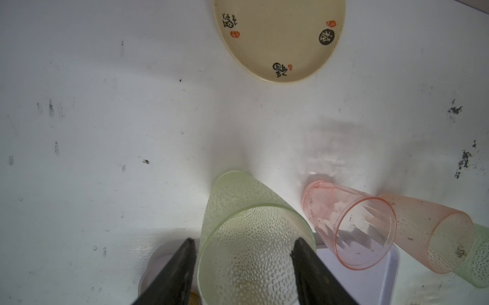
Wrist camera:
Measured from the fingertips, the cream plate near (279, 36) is 0.21 m away.
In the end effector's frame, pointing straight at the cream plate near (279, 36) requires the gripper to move up.
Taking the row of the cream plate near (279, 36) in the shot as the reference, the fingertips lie below it.
